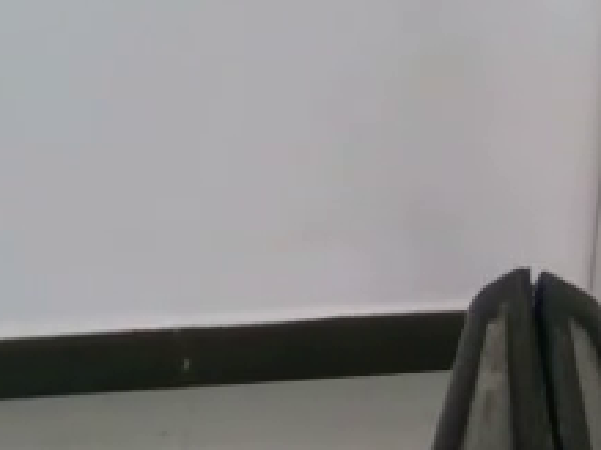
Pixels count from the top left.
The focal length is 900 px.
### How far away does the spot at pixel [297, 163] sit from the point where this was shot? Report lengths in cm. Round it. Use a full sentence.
From the viewpoint of this photo, the spot at pixel [297, 163] is 61 cm away.

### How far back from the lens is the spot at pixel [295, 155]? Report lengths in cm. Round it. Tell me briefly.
The depth at the spot at pixel [295, 155] is 61 cm.

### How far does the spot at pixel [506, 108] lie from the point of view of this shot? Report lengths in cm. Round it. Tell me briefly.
The spot at pixel [506, 108] sits 59 cm from the camera.

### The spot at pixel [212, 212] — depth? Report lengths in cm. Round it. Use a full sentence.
The estimated depth of the spot at pixel [212, 212] from the camera is 63 cm.

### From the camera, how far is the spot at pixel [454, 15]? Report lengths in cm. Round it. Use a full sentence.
The distance from the camera to the spot at pixel [454, 15] is 56 cm.

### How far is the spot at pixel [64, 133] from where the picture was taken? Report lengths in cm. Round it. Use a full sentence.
In camera coordinates, the spot at pixel [64, 133] has a depth of 61 cm.

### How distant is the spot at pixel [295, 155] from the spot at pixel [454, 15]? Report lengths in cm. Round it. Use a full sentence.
Going straight from the spot at pixel [454, 15] to the spot at pixel [295, 155] covers 14 cm.

